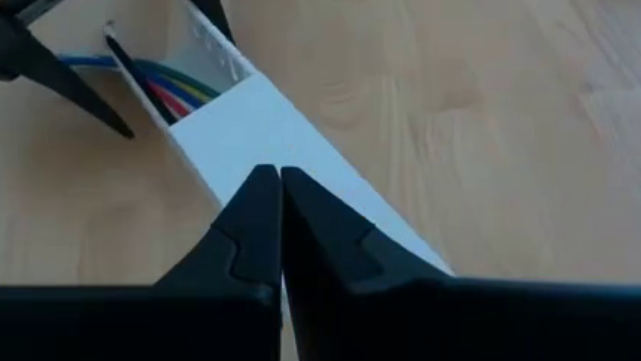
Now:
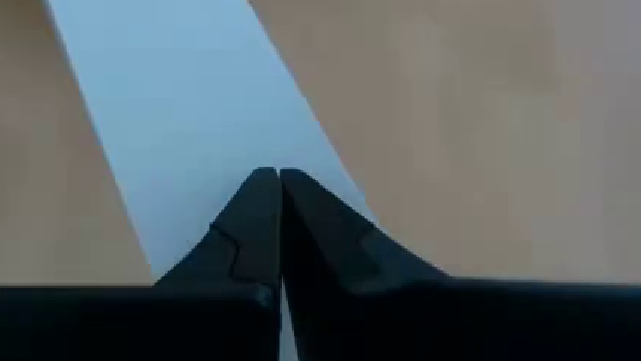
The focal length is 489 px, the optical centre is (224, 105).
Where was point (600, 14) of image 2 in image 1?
[466, 107]
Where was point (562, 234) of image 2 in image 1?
[471, 243]
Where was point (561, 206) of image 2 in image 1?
[467, 225]
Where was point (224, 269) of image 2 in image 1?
on the gripper
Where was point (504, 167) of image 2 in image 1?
[428, 208]
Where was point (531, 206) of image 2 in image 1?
[449, 229]
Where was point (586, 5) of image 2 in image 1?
[457, 103]
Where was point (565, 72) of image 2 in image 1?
[453, 144]
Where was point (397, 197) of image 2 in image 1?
hidden
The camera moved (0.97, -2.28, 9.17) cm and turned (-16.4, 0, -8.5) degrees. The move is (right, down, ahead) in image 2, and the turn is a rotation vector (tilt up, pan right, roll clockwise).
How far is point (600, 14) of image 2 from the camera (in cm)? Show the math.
Match in image 1: (466, 107)
Lens distortion: small
Corrected for the turn = (466, 107) rotated by (16.4, 0, 8.5) degrees = (481, 2)
Shift in x = 481 − 600 = -119 px
Pixels from centre = 481 − 224 = 257 px
Depth = (focal length × move right − pixels from centre × move ahead) ÷ shift = (489 × 0.97 − 257 × 9.17) ÷ (-119) = (474.33 − 2356.69) ÷ (-119) = -1882.36 ÷ (-119) = 15.8 cm
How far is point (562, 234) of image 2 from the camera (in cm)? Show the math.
Match in image 1: (471, 243)
Lens distortion: small
Corrected for the turn = (471, 243) rotated by (16.4, 0, 8.5) degrees = (447, 133)
Shift in x = 447 − 562 = -115 px
Pixels from centre = 447 − 224 = 223 px
Depth = (focal length × move right − pixels from centre × move ahead) ÷ shift = (489 × 0.97 − 223 × 9.17) ÷ (-115) = (474.33 − 2044.91) ÷ (-115) = -1570.58 ÷ (-115) = 13.7 cm
